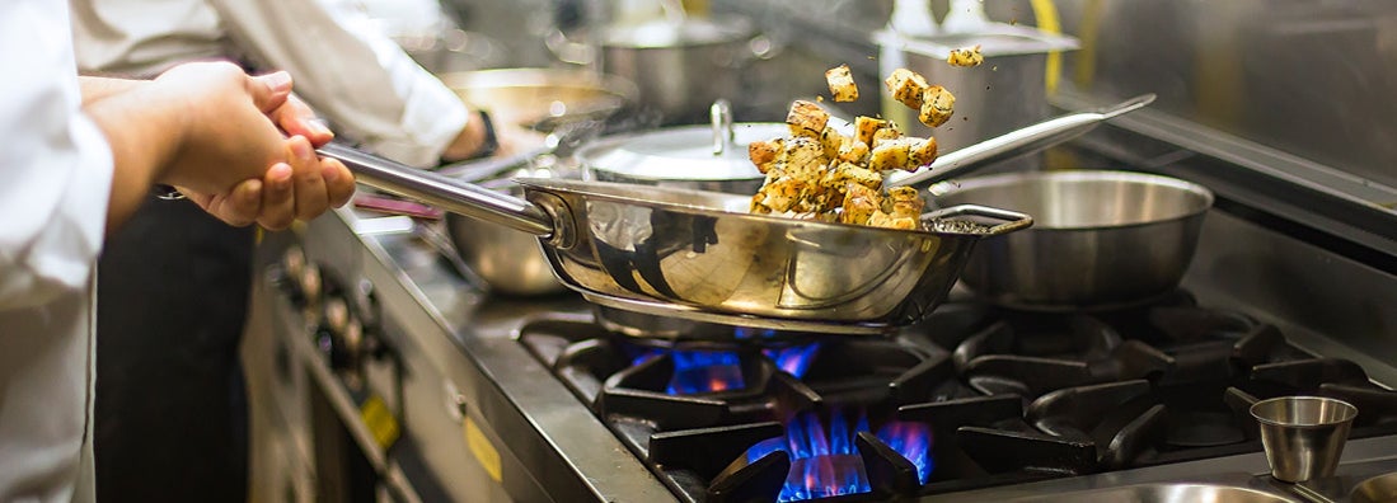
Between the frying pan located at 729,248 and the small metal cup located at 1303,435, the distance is 1.4ft.
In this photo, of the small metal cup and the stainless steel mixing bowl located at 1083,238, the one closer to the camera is the small metal cup.
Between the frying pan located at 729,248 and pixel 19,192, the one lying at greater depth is the frying pan located at 729,248.
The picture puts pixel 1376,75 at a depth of 6.3ft.
